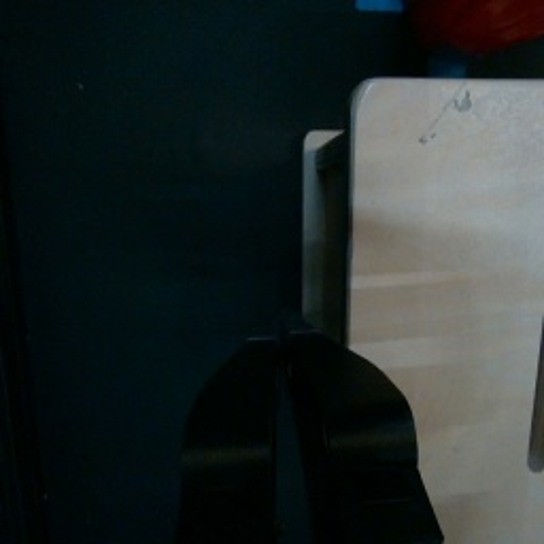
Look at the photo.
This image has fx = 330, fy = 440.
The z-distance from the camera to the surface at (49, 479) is 24.9 cm.
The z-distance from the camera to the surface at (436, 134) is 11.0 cm.
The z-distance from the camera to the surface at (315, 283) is 23.4 cm.
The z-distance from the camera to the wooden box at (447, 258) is 11.6 cm.
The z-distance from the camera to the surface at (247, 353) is 10.4 cm.
